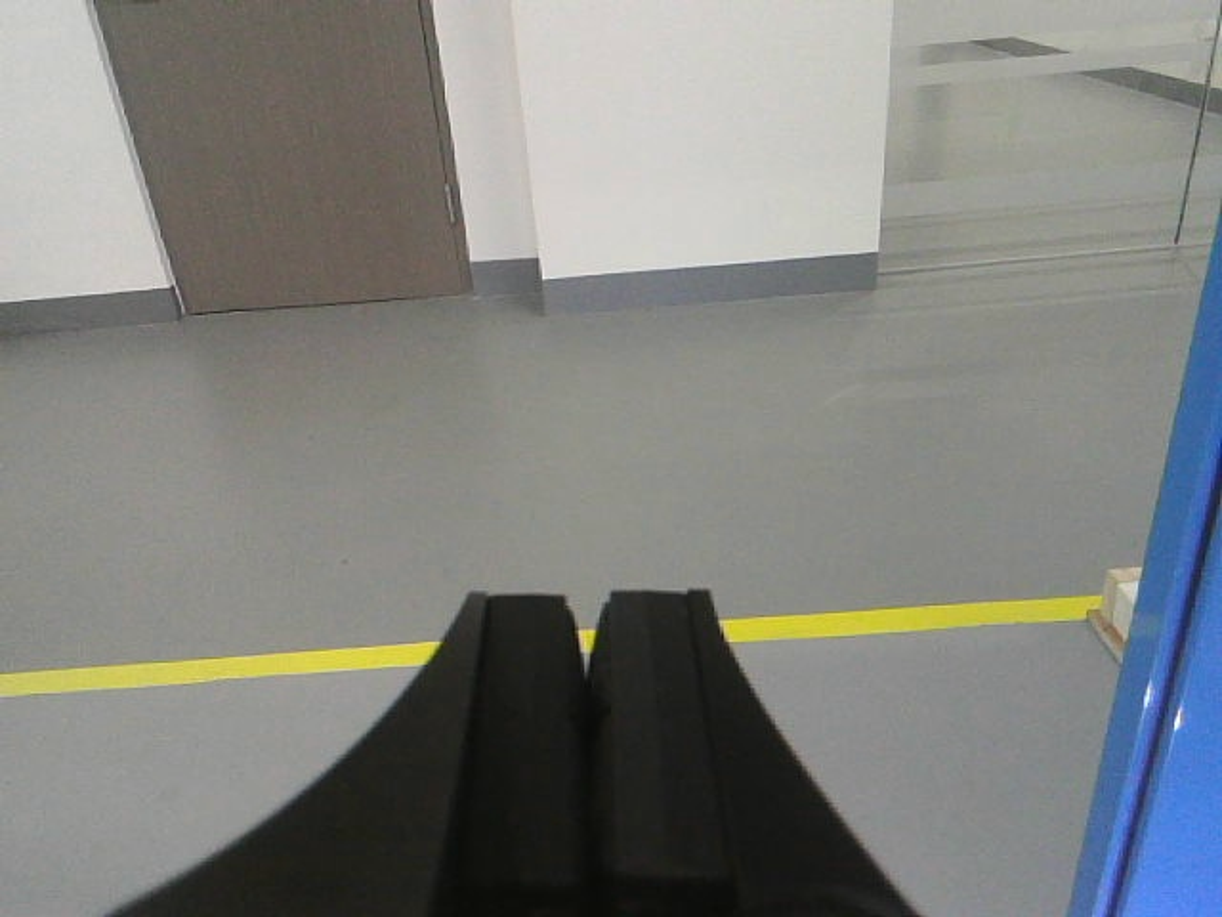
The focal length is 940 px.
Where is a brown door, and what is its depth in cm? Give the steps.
Location: (289, 153)
Endpoints: (140, 158), (448, 134)
Size in the image = √((448 - 140)² + (158 - 134)²) = 309 px
Physical size ≈ 87.2 cm
Depth = focal length × physical size / size in the image = 940 × 87.2 / 309 = 265.3 cm
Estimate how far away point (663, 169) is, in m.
2.51
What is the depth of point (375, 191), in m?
2.75
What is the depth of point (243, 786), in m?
1.22
